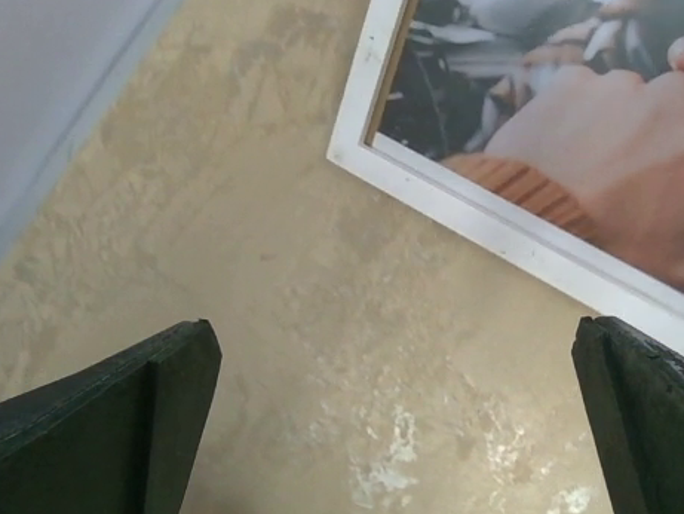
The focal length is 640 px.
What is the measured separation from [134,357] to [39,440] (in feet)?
0.110

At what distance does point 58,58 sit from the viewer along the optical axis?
1.640 feet

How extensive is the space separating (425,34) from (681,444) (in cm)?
34.8

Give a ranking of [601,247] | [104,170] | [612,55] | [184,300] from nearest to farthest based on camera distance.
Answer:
[612,55], [601,247], [184,300], [104,170]

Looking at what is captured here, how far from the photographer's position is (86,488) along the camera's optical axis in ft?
0.329

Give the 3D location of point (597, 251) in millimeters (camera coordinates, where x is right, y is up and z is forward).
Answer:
(154, 3, 369)

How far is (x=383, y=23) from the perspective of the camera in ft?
1.333

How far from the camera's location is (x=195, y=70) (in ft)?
1.616

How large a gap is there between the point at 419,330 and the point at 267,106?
19.4 cm

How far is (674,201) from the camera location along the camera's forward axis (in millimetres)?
342

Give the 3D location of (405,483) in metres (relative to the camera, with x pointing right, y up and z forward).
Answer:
(0.041, -0.142, 0.407)

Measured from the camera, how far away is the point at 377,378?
41.9 cm

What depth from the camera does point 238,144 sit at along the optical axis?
0.472m

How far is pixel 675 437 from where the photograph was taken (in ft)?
0.307

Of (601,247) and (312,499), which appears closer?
(601,247)

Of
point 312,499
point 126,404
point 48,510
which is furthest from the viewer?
point 312,499

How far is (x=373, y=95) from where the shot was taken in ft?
1.375

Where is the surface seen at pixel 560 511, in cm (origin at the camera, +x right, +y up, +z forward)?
(13.0, -15.1, 37.0)

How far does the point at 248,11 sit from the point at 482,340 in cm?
29.7

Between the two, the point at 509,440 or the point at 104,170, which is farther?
the point at 104,170

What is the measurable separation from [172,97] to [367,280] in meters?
0.210

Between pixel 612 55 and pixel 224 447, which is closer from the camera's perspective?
pixel 612 55
